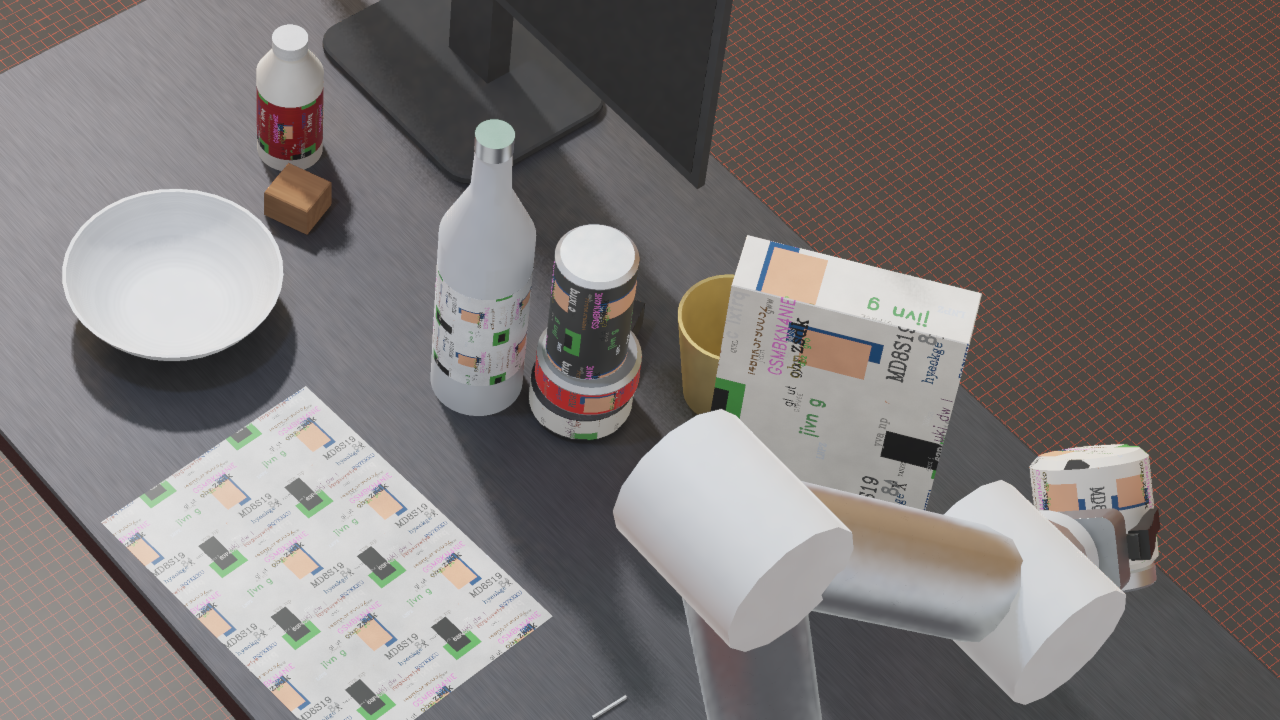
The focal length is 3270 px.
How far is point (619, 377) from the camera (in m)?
2.62
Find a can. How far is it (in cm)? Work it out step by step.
Position in the image: (591, 301)
Opposite edges: (550, 297), (632, 307)
Span in the image = √((632 − 550)² + (307 − 297)²) = 83 px
Physical span ≈ 6.5 cm
Distance = focal length × physical span ÷ span in the image = 3270 × 6.5 ÷ 83 = 256.1 cm
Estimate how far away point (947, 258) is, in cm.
369.4
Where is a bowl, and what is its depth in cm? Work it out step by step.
Position in the image: (172, 274)
Opposite edges: (62, 275), (282, 275)
Span in the image = 282 − 62 = 220 px
Physical span ≈ 17.9 cm
Distance = focal length × physical span ÷ span in the image = 3270 × 17.9 ÷ 220 = 266.1 cm
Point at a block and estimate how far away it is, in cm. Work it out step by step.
Position in the image: (297, 198)
Opposite edges: (270, 185), (325, 211)
Span in the image = √((325 − 270)² + (211 − 185)²) = 61 px
Physical span ≈ 5.0 cm
Distance = focal length × physical span ÷ span in the image = 3270 × 5.0 ÷ 61 = 268.0 cm
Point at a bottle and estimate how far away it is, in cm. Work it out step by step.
Position in the image: (289, 101)
Opposite edges: (256, 98), (323, 98)
Span in the image = 323 − 256 = 67 px
Physical span ≈ 5.6 cm
Distance = focal length × physical span ÷ span in the image = 3270 × 5.6 ÷ 67 = 273.3 cm
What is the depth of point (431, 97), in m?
2.87
